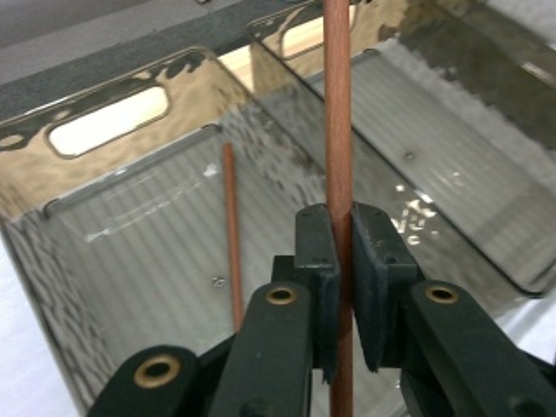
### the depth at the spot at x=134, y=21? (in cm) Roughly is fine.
161 cm

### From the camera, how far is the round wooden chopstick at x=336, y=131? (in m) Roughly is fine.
0.09 m

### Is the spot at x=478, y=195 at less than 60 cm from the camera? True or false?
true

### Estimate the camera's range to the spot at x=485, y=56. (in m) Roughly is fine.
0.29 m

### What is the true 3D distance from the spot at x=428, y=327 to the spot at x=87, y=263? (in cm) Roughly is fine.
26 cm

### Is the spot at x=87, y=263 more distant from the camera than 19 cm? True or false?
true

